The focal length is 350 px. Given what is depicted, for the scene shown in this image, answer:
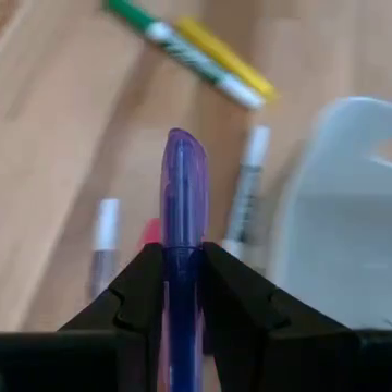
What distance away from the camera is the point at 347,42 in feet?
0.938

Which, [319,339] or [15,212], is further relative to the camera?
[15,212]

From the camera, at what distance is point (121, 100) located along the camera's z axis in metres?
0.216

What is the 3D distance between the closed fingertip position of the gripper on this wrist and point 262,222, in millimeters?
105

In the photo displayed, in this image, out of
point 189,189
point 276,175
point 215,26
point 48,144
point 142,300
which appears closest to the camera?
point 142,300

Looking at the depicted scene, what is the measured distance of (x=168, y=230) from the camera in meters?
0.091

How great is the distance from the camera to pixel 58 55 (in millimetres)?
218

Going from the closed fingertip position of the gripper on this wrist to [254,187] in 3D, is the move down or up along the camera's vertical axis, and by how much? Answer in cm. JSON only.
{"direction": "up", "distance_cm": 2.4}

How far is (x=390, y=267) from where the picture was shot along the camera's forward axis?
21.4 centimetres

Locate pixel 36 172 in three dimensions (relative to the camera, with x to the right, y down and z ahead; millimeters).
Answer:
(-88, -13, 185)

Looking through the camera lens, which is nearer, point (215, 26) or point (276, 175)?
point (276, 175)

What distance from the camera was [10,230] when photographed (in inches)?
6.68

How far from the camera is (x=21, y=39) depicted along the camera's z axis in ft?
0.708

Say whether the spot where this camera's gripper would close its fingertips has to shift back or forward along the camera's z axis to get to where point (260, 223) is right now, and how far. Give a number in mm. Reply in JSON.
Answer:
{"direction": "forward", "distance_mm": 96}

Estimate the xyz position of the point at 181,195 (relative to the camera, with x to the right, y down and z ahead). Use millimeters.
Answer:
(-4, 0, 92)

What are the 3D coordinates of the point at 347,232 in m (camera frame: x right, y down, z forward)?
(0.086, 0.021, 0.216)

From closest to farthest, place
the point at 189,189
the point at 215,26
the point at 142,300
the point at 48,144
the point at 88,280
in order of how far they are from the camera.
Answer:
the point at 142,300 → the point at 189,189 → the point at 88,280 → the point at 48,144 → the point at 215,26

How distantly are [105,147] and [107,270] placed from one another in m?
0.072

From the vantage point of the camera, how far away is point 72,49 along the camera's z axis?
222 millimetres

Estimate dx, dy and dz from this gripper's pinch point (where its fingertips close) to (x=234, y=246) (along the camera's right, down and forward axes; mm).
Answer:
(23, 8, 80)

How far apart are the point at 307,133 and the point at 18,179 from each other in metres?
0.181

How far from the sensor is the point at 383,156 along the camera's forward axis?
9.66 inches

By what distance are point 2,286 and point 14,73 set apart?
0.130m

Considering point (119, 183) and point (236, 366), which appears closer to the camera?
point (236, 366)

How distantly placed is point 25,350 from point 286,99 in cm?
24.2

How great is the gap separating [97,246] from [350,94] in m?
0.207

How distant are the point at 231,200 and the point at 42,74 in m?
0.139
